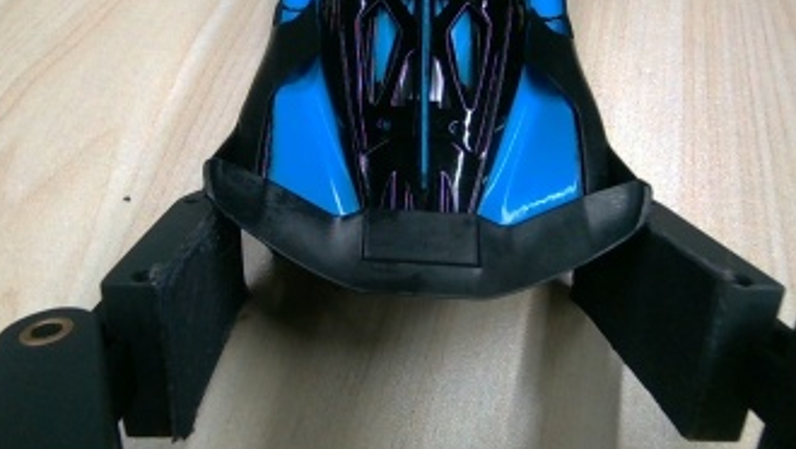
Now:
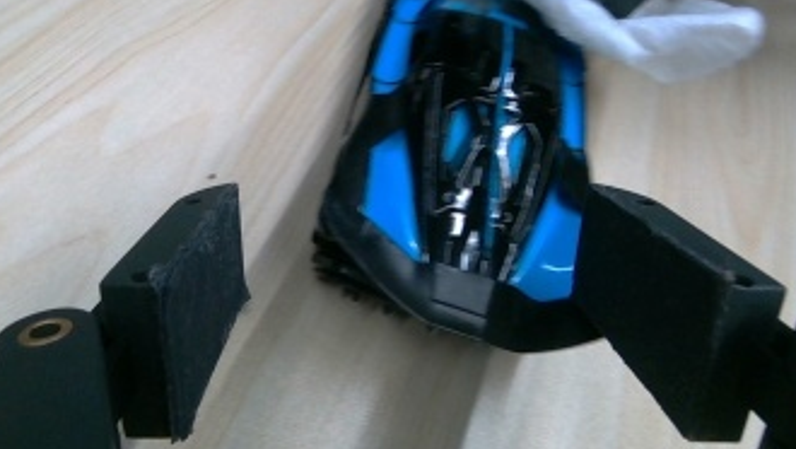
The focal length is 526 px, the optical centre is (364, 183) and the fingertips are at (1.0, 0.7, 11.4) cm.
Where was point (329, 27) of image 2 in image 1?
out of view
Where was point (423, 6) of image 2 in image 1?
out of view
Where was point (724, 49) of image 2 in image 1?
out of view
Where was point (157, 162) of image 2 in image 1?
[67, 197]
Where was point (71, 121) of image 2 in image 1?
out of view
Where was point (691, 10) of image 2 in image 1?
out of view
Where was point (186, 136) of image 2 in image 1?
[96, 159]
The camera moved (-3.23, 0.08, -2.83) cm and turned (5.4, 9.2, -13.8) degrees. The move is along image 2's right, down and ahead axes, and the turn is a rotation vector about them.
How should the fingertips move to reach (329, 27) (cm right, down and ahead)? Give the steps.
Match in image 1: out of view, so can't triangulate
Depth: about 17.7 cm
Right of the camera = (x - centre x) * depth / focal length = (329 - 364) * 17.7 / 526 = -1.2 cm
Down from the camera = (y - centre y) * depth / focal length = (27 - 183) * 17.7 / 526 = -5.2 cm
Offset = (right, down, depth) - fingertips = (-1.2, -5.2, 17.7) - (1.0, 0.7, 11.4) = (-2.2, -5.9, 6.3) cm
Would the fingertips close on that exact spot? no
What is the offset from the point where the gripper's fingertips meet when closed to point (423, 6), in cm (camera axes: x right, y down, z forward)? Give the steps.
Match in image 1: out of view, so can't triangulate
Depth: about 15.0 cm
Right of the camera = (x - centre x) * depth / focal length = (423 - 364) * 15.0 / 526 = 1.7 cm
Down from the camera = (y - centre y) * depth / focal length = (6 - 183) * 15.0 / 526 = -5.0 cm
Offset = (right, down, depth) - fingertips = (1.7, -5.0, 15.0) - (1.0, 0.7, 11.4) = (0.7, -5.7, 3.6) cm
Would the fingertips close on that exact spot? no
